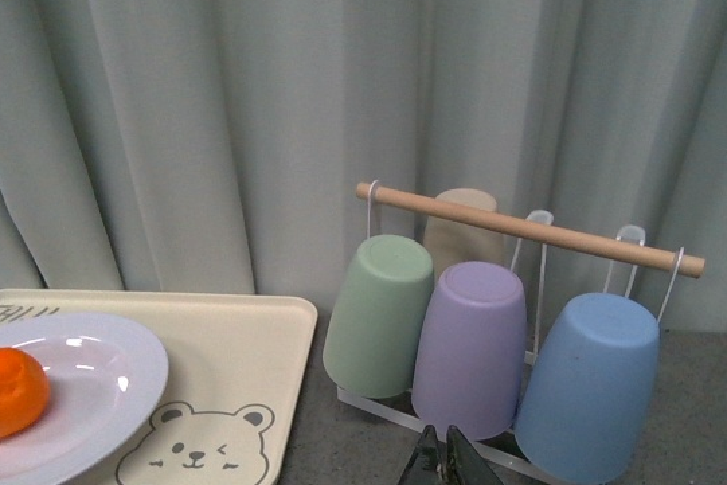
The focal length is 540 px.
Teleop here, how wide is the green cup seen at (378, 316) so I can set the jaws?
66 mm.
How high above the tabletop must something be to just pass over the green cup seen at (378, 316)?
164 mm.
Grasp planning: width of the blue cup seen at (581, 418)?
67 mm.
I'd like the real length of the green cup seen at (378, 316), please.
121 mm.
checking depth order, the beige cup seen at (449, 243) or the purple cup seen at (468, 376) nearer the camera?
The purple cup.
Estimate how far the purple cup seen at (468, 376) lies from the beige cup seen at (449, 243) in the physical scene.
143 mm.
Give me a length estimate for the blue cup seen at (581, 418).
122 mm.
